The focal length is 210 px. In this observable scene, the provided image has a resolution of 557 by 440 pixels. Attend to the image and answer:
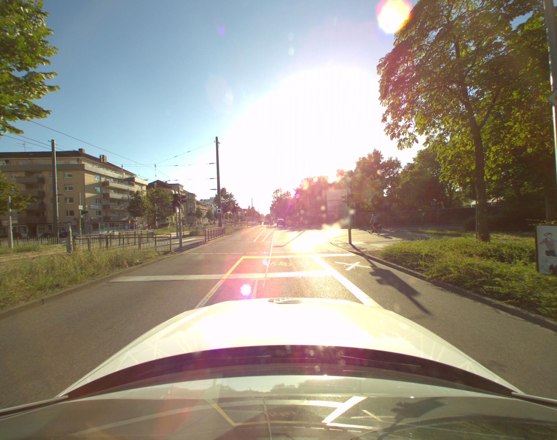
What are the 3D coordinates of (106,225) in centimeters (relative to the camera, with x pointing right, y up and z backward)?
(-4287, -165, -5091)

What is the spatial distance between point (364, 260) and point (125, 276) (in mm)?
7628

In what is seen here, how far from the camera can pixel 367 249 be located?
993 centimetres

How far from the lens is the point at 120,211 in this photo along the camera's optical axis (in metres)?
55.4

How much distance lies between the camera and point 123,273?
241 inches

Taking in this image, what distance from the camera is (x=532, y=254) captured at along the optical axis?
3.79m

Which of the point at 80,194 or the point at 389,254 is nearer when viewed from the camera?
the point at 389,254

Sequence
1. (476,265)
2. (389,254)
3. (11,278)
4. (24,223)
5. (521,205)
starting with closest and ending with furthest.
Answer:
1. (476,265)
2. (11,278)
3. (389,254)
4. (521,205)
5. (24,223)

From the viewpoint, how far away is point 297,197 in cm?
7388

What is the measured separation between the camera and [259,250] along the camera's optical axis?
10.9m

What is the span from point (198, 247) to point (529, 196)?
2675 centimetres

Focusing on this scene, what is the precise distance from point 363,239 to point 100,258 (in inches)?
559

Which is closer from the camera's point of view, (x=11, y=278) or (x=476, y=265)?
(x=476, y=265)

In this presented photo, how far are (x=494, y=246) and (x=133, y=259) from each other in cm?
1194

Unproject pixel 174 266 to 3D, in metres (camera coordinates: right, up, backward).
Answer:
(-3.73, -1.62, -7.20)

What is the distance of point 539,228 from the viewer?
3.69 m

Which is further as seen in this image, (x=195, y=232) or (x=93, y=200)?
(x=93, y=200)

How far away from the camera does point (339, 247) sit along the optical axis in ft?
37.7

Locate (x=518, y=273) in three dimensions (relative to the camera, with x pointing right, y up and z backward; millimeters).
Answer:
(4519, -1030, -3989)

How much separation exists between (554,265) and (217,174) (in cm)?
2113

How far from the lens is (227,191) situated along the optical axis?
30.8 m

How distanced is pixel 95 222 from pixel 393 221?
204 ft

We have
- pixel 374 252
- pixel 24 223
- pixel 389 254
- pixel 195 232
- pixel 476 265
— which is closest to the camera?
pixel 476 265
